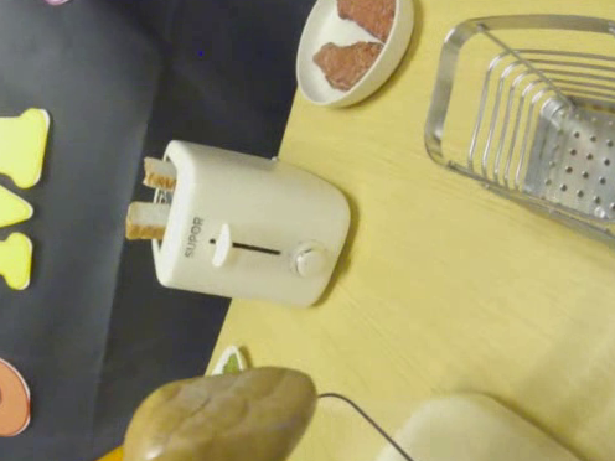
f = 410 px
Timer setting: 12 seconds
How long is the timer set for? The timer is set for 12 seconds.
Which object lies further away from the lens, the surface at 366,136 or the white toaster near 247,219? The surface at 366,136
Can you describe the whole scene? The view is turned sideways, showing a pale toaster with bread sticking out of its slots on a light yellowish tabletop. A bowl holding reddish-brown pieces of food and a metal wire basket are also on the table. Behind it is a dark backdrop with yellow and orange shapes on it, and a blurry brownish object is close to the camera.
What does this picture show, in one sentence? It shows a tabletop kitchen setup with a toaster holding bread, a bowl of food and a metal basket in front of a dark backdrop.
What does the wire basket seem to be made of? It seems to be made of shiny metal.
